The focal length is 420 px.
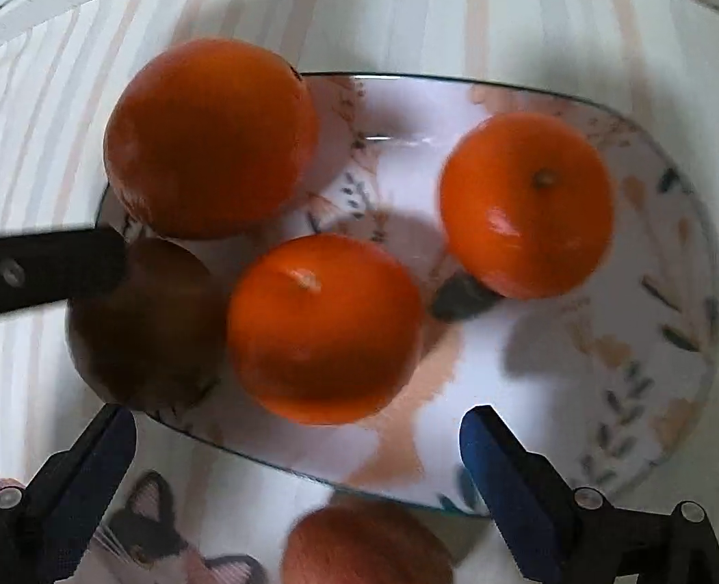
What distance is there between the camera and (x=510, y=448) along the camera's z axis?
9.0 cm

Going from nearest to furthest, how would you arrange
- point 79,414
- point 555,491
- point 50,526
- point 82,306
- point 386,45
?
1. point 50,526
2. point 555,491
3. point 82,306
4. point 386,45
5. point 79,414

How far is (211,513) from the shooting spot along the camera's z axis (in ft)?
0.595

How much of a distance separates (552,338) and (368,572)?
0.346 feet

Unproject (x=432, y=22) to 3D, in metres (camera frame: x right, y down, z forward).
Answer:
(0.041, -0.132, 0.178)

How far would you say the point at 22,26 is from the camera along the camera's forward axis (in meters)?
0.251

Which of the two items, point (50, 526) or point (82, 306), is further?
point (82, 306)

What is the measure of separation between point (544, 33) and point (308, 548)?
9.51 inches

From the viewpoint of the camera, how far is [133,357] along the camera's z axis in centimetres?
12.3

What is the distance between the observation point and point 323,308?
4.79 inches

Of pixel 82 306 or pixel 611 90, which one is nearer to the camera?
pixel 82 306

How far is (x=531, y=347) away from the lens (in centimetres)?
15.2

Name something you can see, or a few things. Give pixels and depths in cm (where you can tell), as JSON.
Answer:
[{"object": "leaf-patterned plate", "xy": [662, 320]}, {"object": "red apple", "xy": [368, 576], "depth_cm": 11.0}, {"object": "brown fruit", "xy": [149, 330], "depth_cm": 12.4}]

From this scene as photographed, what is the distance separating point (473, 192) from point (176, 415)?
0.470 ft

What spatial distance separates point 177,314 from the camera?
0.129m

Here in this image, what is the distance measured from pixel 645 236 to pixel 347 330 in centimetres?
12.4

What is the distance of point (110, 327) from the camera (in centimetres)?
12.0

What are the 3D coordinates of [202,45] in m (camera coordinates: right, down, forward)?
(-0.048, -0.081, 0.114)
